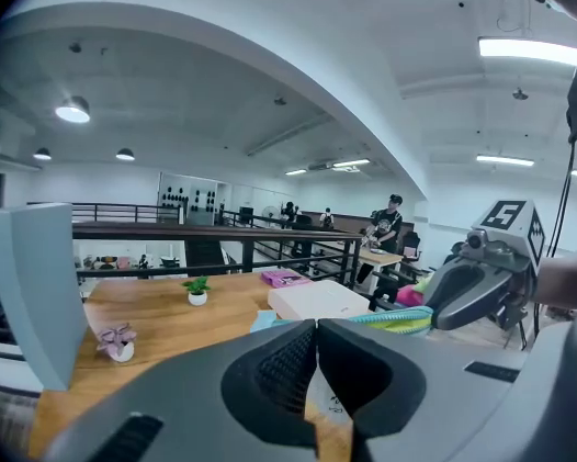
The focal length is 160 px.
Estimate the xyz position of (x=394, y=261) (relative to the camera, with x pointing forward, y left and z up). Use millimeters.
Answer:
(1764, -1302, -379)

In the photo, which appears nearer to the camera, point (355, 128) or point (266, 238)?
point (266, 238)

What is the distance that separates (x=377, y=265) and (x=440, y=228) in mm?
3554

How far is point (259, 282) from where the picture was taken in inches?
31.23

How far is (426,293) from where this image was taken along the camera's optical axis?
0.473ft

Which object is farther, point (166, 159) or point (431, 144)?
point (166, 159)

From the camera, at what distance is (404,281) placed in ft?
3.902

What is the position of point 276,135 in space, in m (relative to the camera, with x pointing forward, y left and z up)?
(4.448, 0.385, 2.753)

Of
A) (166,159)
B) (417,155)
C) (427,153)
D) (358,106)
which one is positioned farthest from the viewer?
(166,159)

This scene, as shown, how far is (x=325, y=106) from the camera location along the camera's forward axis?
1.276m

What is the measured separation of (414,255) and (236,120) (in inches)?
233.77

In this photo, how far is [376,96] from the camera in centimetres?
152.4

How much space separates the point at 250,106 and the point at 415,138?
11.520ft

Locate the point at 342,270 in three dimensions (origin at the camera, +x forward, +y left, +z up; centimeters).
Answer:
(169.6, -58.5, -43.2)

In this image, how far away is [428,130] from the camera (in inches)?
97.11

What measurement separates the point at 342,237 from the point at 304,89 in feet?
4.388

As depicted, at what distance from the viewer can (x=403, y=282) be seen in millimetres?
1192

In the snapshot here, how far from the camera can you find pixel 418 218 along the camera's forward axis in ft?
12.431

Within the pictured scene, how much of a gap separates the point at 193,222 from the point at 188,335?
6797 mm

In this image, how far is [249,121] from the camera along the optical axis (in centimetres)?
382.1

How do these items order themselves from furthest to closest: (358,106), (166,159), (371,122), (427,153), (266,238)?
(166,159)
(427,153)
(371,122)
(358,106)
(266,238)

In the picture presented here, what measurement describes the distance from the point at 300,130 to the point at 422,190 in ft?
10.883
